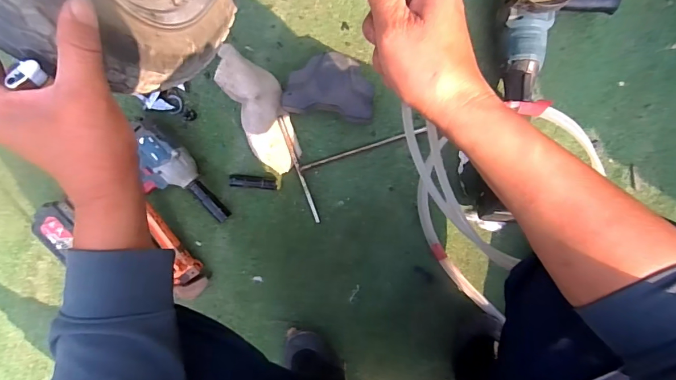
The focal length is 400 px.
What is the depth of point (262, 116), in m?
0.60
